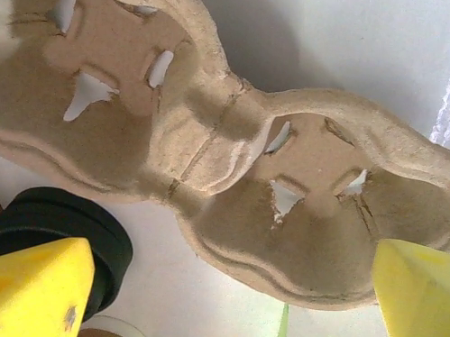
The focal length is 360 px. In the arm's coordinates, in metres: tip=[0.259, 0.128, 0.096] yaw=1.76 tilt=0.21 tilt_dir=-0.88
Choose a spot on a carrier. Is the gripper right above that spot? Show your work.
Carrier: pixel (213, 132)
Where the gripper would land: (255, 163)
Gap right in the picture ≈ -0.015 m
Gap up in the picture ≈ 0.013 m
Picture right, in the arm's axes = (cos(yaw), sin(yaw)) = (cos(1.76), sin(1.76)) = (-0.188, 0.982)
Picture up, in the arm's axes = (-sin(yaw), cos(yaw)) = (-0.982, -0.188)
Move = gap right × picture right + gap up × picture up = -0.015 × (-0.188, 0.982) + 0.013 × (-0.982, -0.188) = (-0.010, -0.017) m
Target = tip + move = (0.259, 0.128) + (-0.010, -0.017) = (0.249, 0.111) m
Distance to move = √((-0.010)² + (-0.017)²) = 0.01972 m
Lined up (within 0.02 m)? 0.01972 < 0.02, so yes
